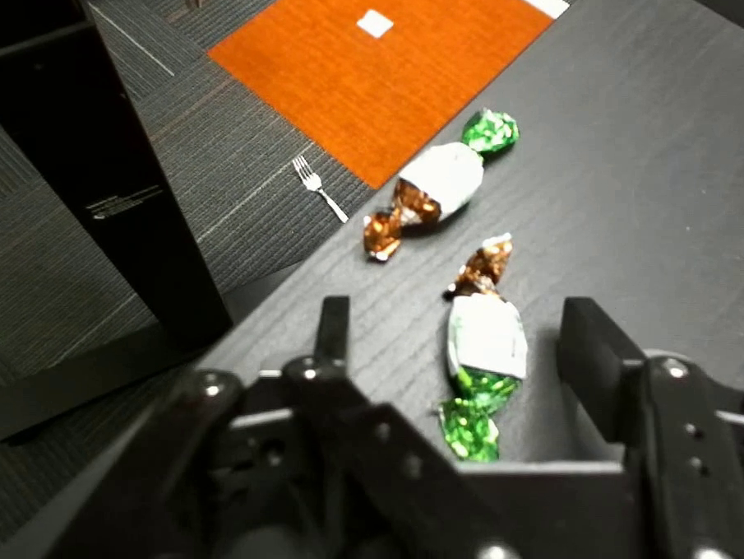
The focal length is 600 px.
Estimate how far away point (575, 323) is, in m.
0.156
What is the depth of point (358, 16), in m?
1.228
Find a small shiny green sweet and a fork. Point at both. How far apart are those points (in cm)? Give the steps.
Small shiny green sweet: pixel (490, 133), depth: about 19.6 cm
Fork: pixel (311, 181), depth: about 107.2 cm
Offset across the image: about 14.8 cm
Depth offset = 107.2 - 19.6 = 87.6 cm
Total distance = sqrt(offset across the image^2 + depth offset^2) = sqrt(14.8^2 + 87.6^2) = 88.8 cm
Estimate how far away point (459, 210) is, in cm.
19.2
